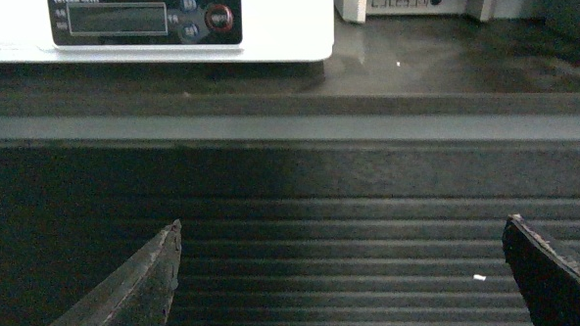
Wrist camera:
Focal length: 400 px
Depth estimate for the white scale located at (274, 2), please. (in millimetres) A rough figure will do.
272
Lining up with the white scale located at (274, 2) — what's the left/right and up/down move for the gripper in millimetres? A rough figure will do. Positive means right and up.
[-30, 20]
